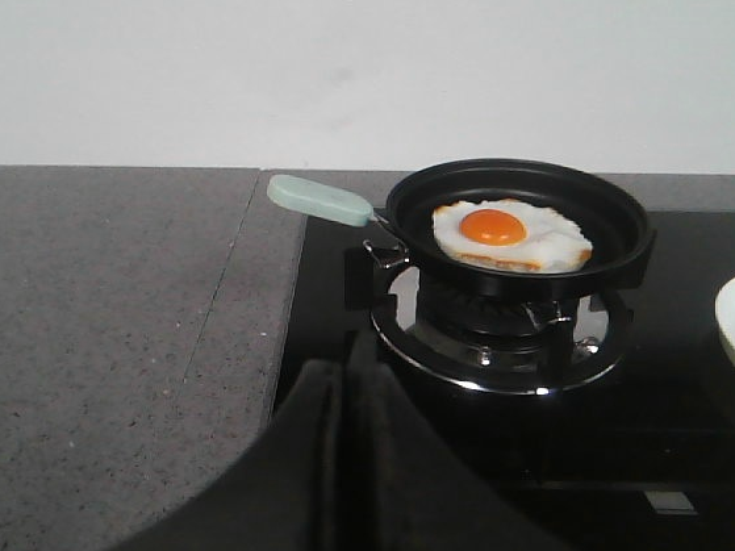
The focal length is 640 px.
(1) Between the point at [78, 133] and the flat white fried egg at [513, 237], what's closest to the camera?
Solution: The flat white fried egg at [513, 237]
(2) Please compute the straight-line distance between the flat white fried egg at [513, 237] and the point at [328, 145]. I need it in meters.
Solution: 0.329 meters
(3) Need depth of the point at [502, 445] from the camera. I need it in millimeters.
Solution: 367 millimeters
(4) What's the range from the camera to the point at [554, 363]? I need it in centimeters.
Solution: 40.7 centimeters
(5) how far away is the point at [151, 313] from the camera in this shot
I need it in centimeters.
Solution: 47.5 centimeters
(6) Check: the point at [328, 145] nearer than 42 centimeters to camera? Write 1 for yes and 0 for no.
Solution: 0
